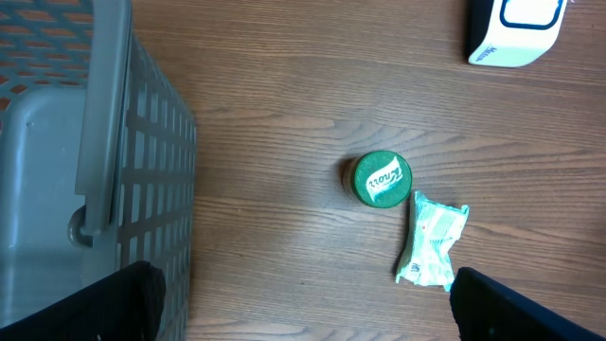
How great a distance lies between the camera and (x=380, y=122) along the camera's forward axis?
42.9 centimetres

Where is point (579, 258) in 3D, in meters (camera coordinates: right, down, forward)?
(0.388, 0.123, 0.430)

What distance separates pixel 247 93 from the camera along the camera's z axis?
42.5 cm

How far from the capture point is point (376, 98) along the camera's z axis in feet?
1.412

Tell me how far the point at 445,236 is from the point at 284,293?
0.741 ft

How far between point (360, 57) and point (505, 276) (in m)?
0.368

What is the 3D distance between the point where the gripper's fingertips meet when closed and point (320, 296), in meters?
0.351

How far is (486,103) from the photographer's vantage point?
0.435 metres

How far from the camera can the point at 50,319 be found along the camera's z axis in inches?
2.34

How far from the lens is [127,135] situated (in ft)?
0.601

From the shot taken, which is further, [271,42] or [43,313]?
[271,42]

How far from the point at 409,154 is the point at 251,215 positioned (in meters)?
0.234

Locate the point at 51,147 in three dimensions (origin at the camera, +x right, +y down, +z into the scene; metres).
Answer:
(-0.324, -0.031, 0.391)

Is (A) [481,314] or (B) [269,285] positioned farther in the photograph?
(B) [269,285]

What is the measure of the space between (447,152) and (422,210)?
0.099 m

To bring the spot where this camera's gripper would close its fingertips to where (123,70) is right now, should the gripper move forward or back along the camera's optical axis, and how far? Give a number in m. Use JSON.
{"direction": "forward", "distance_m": 0.057}

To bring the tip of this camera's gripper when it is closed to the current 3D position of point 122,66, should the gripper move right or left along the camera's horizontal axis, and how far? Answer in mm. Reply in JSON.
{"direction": "left", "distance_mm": 89}

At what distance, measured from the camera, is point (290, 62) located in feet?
1.407

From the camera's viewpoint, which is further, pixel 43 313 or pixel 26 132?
pixel 26 132

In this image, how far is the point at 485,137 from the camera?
0.433 metres

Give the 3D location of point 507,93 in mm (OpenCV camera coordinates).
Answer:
(290, -112, 436)

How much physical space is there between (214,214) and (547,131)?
485 mm

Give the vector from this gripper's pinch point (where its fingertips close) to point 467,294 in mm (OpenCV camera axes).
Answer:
(48, 1, -8)

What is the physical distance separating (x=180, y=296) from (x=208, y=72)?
11.38 inches

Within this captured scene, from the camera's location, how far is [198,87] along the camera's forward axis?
424mm
